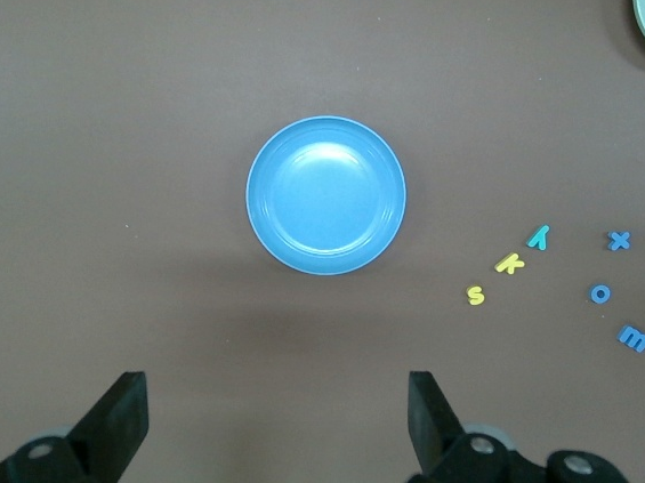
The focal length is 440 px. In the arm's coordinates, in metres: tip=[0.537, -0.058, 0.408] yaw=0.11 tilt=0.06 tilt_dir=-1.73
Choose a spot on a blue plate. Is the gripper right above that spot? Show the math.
Blue plate: pixel (324, 196)
Spot straight below the gripper: (304, 217)
Error right in the picture ≈ 0.026 m
Error up in the picture ≈ 0.026 m
Picture right, in the arm's axes = (cos(yaw), sin(yaw)) = (cos(0.11), sin(0.11)) = (0.994, 0.110)
Picture up, in the arm's axes = (-sin(yaw), cos(yaw)) = (-0.110, 0.994)
Move = error right × picture right + error up × picture up = 0.026 × (0.994, 0.110) + 0.026 × (-0.110, 0.994) = (0.023, 0.029) m
Target = tip + move = (0.537, -0.058) + (0.023, 0.029) = (0.560, -0.029) m
Length of the move = √(0.023² + 0.029²) = 0.037 m
Lined up (within 0.02 m)? 0.037 ≥ 0.02, so no
